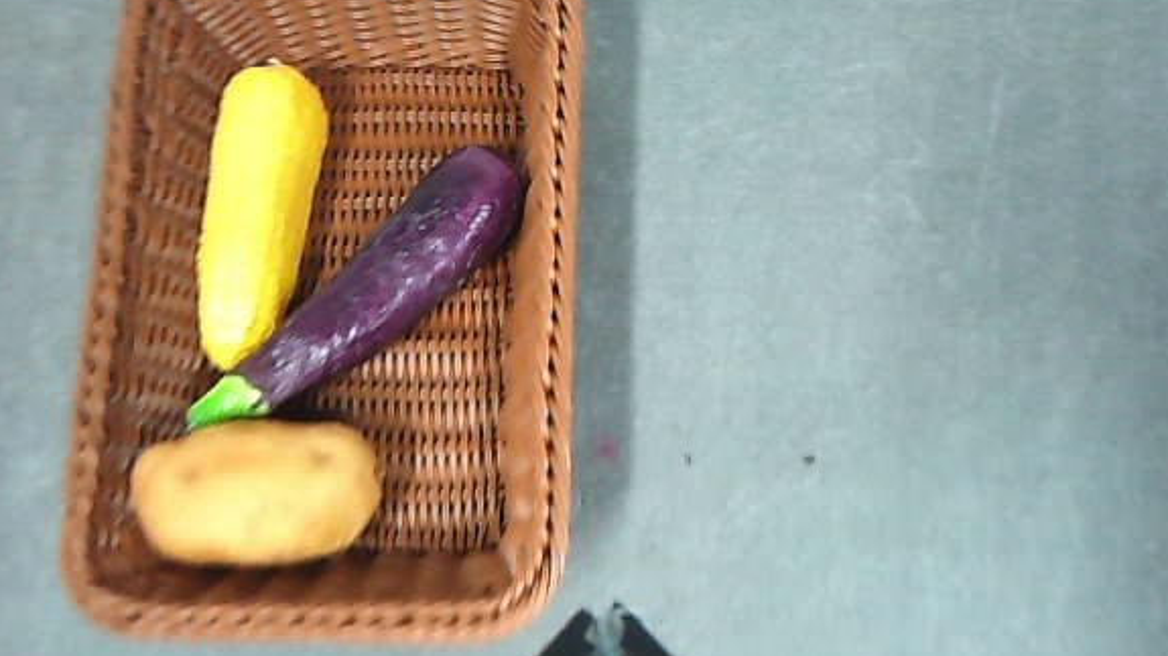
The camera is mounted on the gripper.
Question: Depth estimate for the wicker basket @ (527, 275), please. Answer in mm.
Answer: 380 millimetres.

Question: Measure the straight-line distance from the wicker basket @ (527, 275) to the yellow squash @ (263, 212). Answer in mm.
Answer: 111 millimetres or so.

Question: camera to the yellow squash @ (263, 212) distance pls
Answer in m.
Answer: Roughly 0.378 metres from the viewpoint.

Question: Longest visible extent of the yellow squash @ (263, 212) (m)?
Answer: 0.130 metres.

